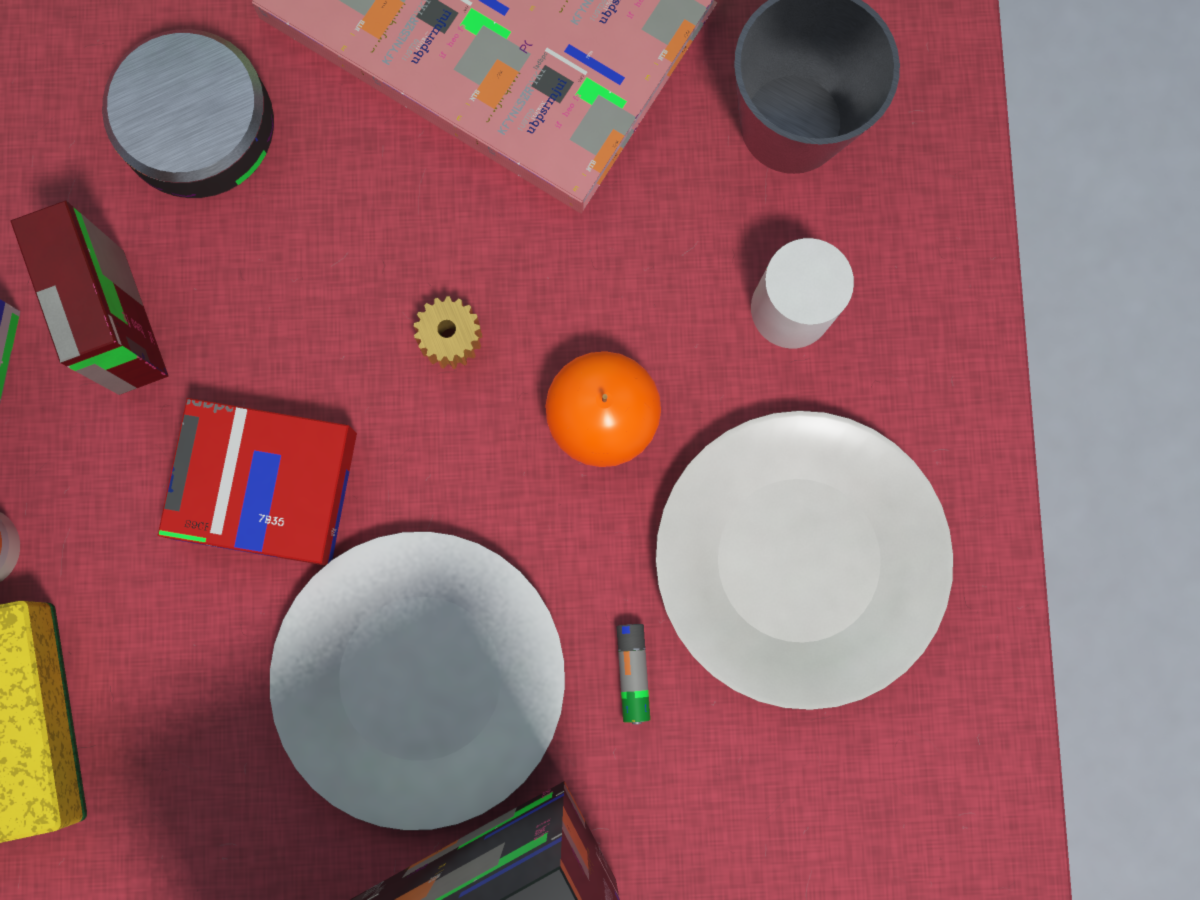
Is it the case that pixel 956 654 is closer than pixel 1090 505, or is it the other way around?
pixel 956 654

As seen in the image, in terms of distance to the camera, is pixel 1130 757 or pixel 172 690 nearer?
pixel 172 690

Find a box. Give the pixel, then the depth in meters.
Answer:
[89,299], 0.657 meters

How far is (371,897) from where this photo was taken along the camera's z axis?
0.659m

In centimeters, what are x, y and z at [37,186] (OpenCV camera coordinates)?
(-30.8, -14.4, 75.5)

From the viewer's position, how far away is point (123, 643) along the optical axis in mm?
722

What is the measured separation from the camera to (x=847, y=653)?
71.9 centimetres

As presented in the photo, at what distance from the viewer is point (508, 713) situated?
0.713 meters

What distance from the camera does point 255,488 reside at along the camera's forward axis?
2.314 ft

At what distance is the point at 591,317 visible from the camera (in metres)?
0.751

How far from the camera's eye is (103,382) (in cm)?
70.8

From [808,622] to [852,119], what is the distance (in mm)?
271

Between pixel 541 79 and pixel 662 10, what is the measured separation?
77 millimetres

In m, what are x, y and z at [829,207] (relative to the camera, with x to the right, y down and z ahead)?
(0.127, -0.134, 0.763)

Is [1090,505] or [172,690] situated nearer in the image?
[172,690]

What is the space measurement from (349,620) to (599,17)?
35.2 centimetres

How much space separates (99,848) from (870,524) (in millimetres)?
434

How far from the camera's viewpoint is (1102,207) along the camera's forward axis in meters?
1.398
